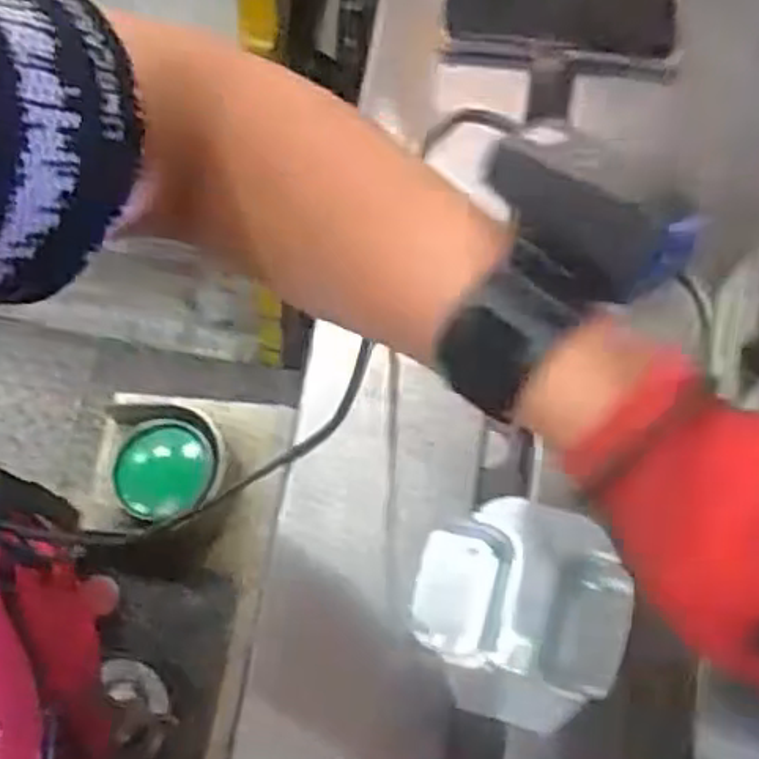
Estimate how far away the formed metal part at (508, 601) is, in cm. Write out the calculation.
Endpoints: (523, 497), (523, 731)
True size ≈ 12.6 cm
Size in the image = 731 − 497 = 234 px
Focal length ≈ 910 px
Depth = focal length × true size / size in the image = 910 × 12.6 / 234 = 49.0 cm
